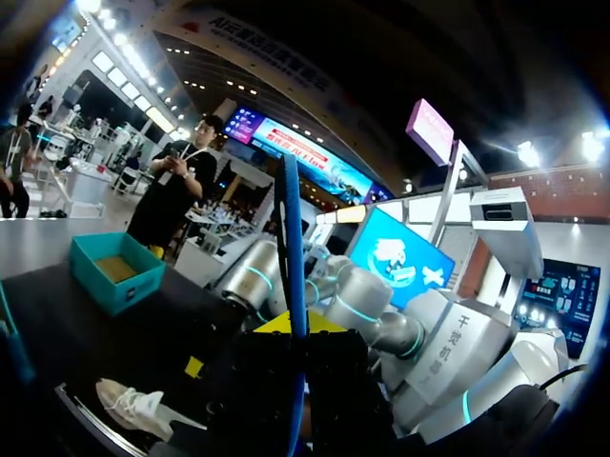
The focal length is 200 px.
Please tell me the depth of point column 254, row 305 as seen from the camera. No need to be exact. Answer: 16 inches
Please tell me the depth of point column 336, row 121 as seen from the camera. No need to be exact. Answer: 190 inches
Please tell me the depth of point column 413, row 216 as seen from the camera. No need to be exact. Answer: 141 inches
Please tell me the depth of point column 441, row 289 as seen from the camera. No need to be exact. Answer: 20 inches
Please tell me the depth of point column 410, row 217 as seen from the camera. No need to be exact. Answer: 144 inches
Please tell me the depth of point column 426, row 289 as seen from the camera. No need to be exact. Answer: 61 inches
